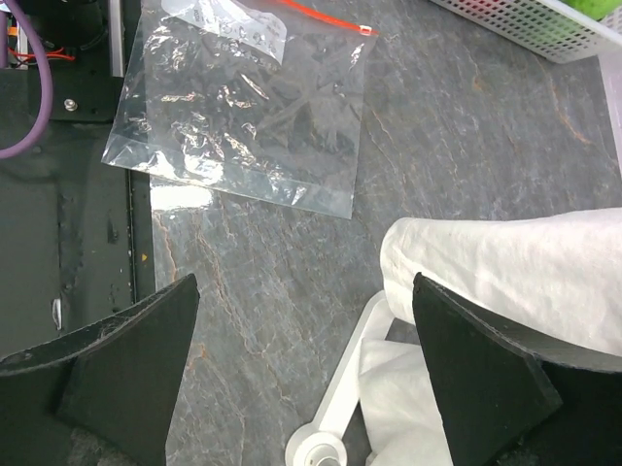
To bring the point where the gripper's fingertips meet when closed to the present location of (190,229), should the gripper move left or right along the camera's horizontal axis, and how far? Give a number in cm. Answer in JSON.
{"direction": "left", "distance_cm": 11.9}

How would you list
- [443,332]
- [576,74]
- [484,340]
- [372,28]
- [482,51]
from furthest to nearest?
[576,74] → [482,51] → [372,28] → [443,332] → [484,340]

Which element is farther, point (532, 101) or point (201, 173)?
point (532, 101)

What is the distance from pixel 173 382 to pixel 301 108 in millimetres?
380

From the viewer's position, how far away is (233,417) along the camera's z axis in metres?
0.377

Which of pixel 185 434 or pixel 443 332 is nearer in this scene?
pixel 443 332

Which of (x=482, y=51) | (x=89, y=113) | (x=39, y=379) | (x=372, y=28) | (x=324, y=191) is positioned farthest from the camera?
(x=482, y=51)

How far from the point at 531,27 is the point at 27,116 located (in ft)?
2.010

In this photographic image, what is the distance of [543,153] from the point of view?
21.98 inches

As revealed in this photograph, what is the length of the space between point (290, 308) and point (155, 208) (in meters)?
0.174

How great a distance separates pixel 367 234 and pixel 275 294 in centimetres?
13.1

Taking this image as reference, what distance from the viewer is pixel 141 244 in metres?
0.373

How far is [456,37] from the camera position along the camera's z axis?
0.536 meters

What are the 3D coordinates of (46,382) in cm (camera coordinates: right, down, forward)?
(-4.4, 2.5, 6.4)

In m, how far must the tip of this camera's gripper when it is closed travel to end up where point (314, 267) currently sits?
0.276

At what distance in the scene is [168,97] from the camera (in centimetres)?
39.9

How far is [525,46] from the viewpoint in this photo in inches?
22.24

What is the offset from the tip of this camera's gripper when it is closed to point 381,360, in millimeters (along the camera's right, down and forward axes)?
(70, 99, 209)

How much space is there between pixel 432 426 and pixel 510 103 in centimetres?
47.0

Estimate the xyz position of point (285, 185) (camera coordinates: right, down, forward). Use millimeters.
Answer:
(-27, -54, 426)

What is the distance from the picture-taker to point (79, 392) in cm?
7.2

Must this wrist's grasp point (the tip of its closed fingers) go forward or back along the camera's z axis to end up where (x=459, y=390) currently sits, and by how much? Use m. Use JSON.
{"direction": "back", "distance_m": 0.044}

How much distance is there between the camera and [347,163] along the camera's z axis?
17.88 inches

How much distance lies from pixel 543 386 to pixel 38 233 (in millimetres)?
402

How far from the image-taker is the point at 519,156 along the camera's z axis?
543 millimetres

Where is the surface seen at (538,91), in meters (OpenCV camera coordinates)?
(0.350, -0.217, 0.572)
